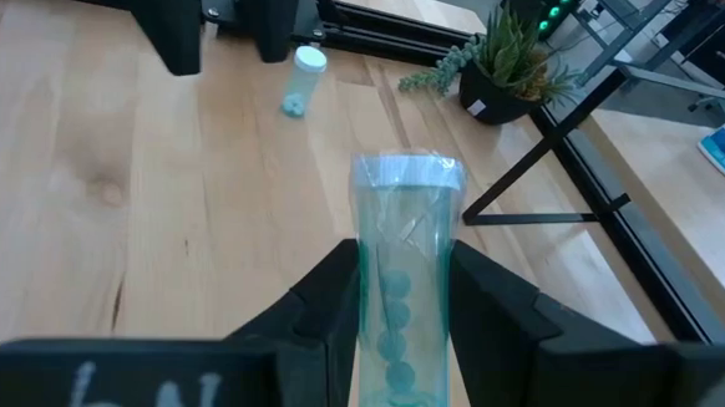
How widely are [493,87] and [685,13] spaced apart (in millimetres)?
3648

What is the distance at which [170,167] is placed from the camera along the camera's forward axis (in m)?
0.29

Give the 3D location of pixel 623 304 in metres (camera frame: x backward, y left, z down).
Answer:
(-0.400, -0.259, 0.100)

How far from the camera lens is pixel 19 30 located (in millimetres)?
308

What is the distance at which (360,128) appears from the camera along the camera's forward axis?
0.40m

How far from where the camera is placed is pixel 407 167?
87 mm

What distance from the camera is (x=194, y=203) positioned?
0.930ft

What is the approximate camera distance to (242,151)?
0.33 metres

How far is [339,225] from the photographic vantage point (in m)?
0.32

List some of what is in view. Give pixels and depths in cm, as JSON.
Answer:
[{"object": "pale green medicine bottle", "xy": [400, 242], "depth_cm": 8.7}]

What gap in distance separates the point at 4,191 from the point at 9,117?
0.06 meters

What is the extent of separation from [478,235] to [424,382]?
30.7 centimetres

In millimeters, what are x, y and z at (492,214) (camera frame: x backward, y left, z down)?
(-401, -129, 11)

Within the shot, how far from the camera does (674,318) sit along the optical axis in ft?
1.34

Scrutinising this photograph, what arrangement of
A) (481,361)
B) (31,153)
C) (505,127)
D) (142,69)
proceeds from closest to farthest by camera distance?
(481,361)
(31,153)
(142,69)
(505,127)

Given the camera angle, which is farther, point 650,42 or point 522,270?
point 650,42

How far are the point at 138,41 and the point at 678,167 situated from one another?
1.449 ft

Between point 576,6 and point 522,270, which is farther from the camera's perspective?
point 576,6
